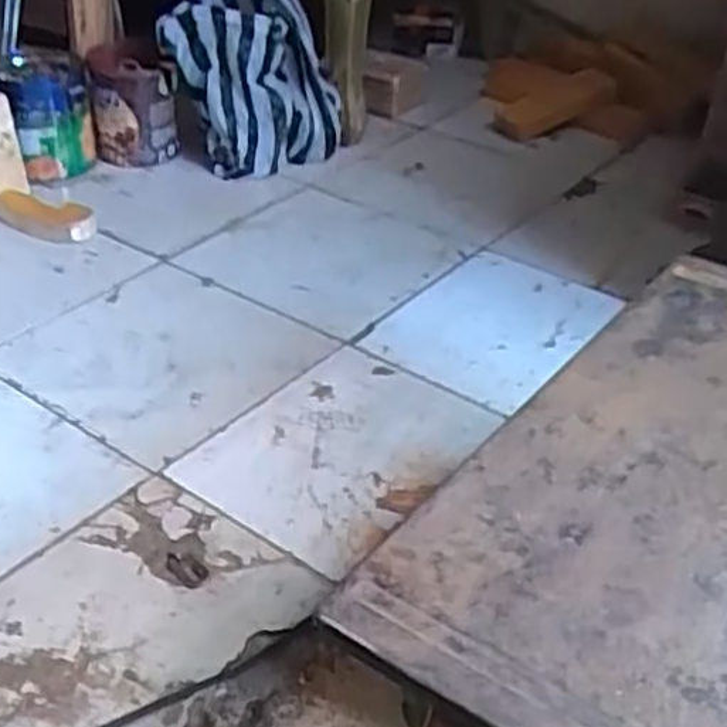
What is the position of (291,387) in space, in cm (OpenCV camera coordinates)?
(-7.6, 2.5, 101.4)

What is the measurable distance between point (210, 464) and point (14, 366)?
0.895 ft

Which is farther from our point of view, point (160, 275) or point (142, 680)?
point (160, 275)

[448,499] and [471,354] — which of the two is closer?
[448,499]

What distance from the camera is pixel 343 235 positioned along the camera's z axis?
127.9 cm

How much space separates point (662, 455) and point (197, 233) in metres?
0.810

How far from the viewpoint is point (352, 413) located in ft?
3.262

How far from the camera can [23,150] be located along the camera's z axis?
1.308 meters

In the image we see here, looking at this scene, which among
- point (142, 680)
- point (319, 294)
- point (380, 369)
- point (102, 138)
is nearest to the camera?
point (142, 680)

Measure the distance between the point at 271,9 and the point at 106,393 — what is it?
62.7cm

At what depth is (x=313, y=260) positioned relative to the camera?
1.214m

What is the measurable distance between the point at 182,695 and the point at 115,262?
633mm

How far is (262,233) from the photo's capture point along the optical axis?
4.178ft

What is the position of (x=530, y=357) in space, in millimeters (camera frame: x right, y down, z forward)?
(183, -6, 1094)

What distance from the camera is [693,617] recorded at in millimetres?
503

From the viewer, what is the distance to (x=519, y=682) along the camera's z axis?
18.29 inches

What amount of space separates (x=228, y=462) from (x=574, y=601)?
47.7 cm

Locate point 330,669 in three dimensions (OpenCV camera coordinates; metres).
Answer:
(-0.026, 0.240, 0.753)

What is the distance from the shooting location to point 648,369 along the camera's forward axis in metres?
0.697

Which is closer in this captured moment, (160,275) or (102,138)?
(160,275)

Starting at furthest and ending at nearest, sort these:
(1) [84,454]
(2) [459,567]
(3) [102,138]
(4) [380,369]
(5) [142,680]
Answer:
(3) [102,138] > (4) [380,369] > (1) [84,454] > (5) [142,680] > (2) [459,567]

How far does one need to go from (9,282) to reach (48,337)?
14.0cm

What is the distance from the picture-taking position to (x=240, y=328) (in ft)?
3.636
